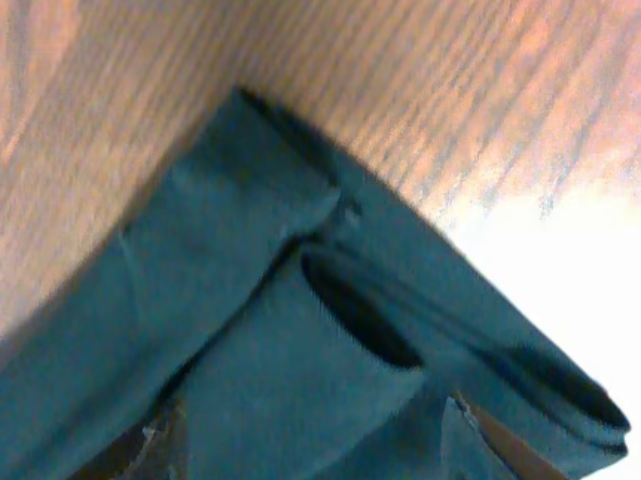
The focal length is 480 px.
gripper tip distance to the black garment at (280, 296) (mm): 75
